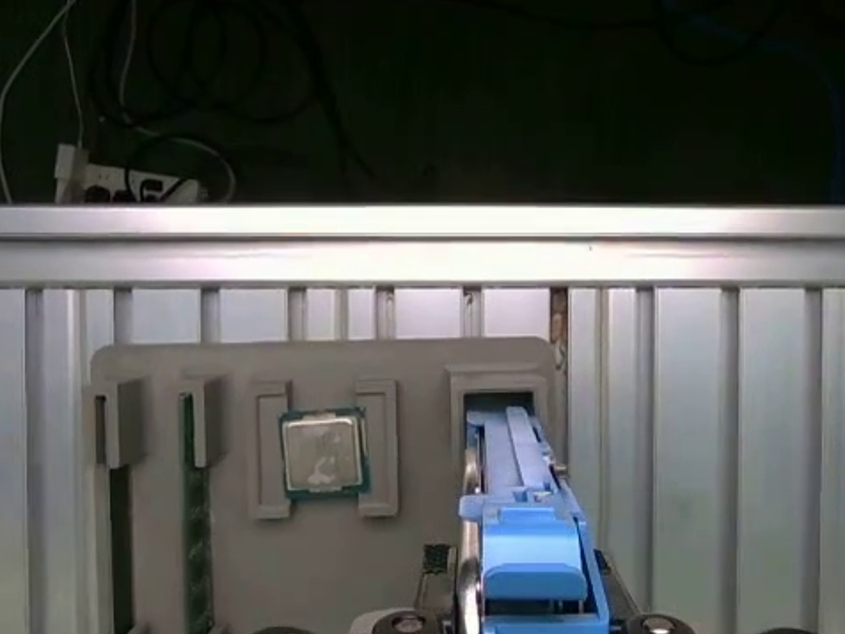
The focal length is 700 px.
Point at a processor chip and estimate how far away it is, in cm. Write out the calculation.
Location: (323, 443)
Opposite edges: (321, 410), (326, 493)
Span in pixels = √((326 − 321)² + (493 − 410)²) = 83 px
Actual span ≈ 3.6 cm
Distance from the camera = focal length × actual span ÷ span in pixels = 700 × 3.6 ÷ 83 = 30.4 cm
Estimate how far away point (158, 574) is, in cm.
31.1
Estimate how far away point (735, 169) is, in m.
1.170
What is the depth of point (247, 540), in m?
0.313
